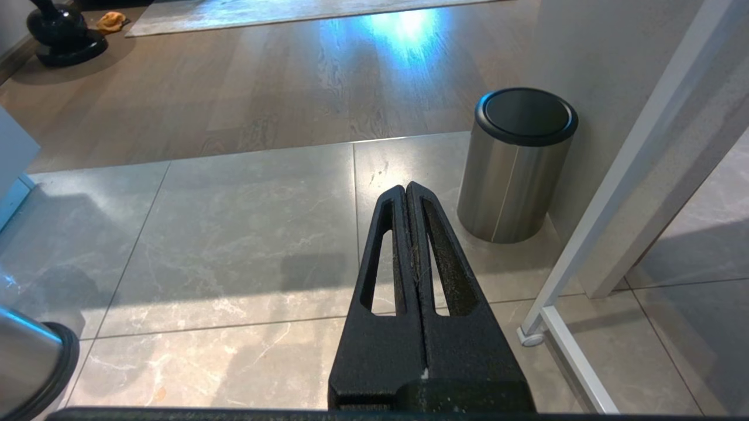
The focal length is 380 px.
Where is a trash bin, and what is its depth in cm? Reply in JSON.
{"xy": [526, 118], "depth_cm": 74.4}
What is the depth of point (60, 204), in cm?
107.5
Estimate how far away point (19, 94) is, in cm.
149.8
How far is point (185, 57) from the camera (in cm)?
160.6
